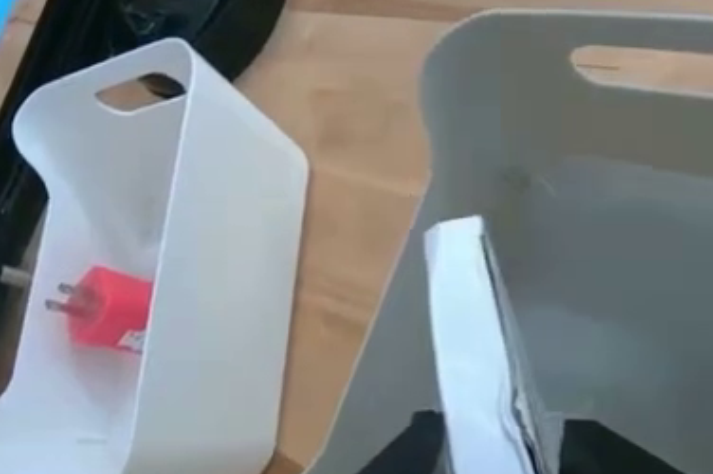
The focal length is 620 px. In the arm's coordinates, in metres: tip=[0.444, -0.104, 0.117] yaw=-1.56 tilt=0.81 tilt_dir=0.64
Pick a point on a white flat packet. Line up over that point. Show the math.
White flat packet: pixel (480, 397)
Going straight down, the gripper lands at: (508, 434)
Offset right in the picture: about 0.001 m
Offset up in the picture: about 0.004 m
Picture right, in the arm's axes = (cos(yaw), sin(yaw)) = (cos(-1.56), sin(-1.56)) = (0.011, -1.000)
Picture up, in the arm's axes = (-sin(yaw), cos(yaw)) = (1.000, 0.011)
Move = offset right * picture right + offset up * picture up = 0.001 * (0.011, -1.000) + 0.004 * (1.000, 0.011) = (0.004, -0.001) m
Target = tip + move = (0.444, -0.104) + (0.004, -0.001) = (0.448, -0.105) m
Distance to move = sqrt(0.004^2 + (-0.001)^2) = 0.004 m
Lined up before moving (within 0.02 m)? 0.004 < 0.02, so yes
